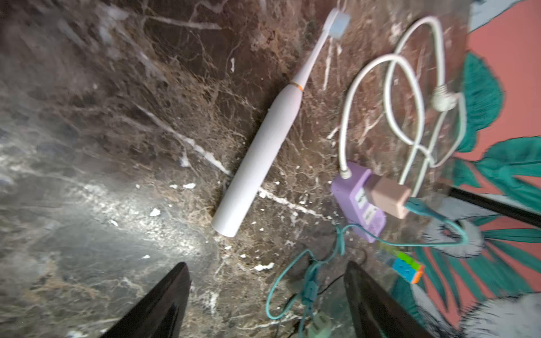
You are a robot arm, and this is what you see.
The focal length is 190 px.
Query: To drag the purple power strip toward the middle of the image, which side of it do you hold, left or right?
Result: Left
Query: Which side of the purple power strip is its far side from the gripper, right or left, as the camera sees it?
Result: Right
